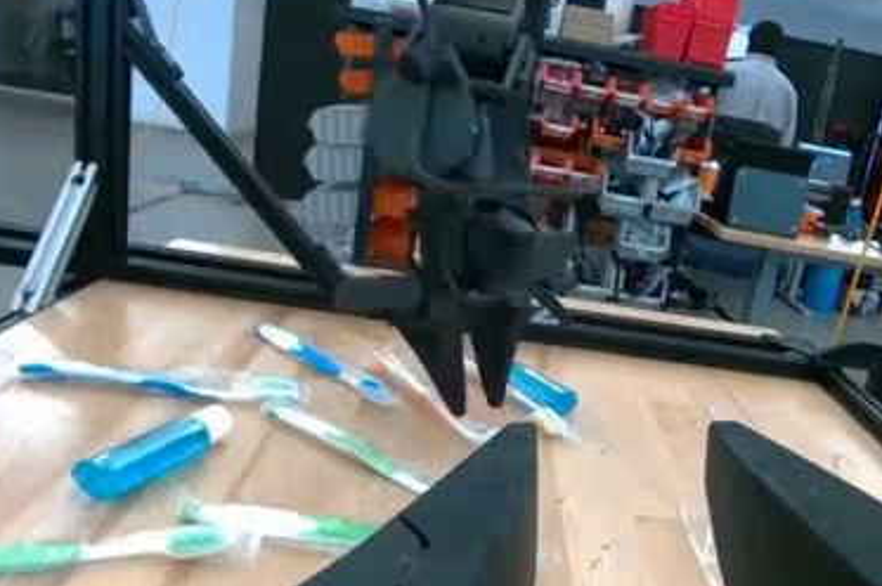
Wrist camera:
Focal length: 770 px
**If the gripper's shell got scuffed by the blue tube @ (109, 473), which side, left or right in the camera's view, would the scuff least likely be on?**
right

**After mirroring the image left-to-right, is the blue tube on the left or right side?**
right

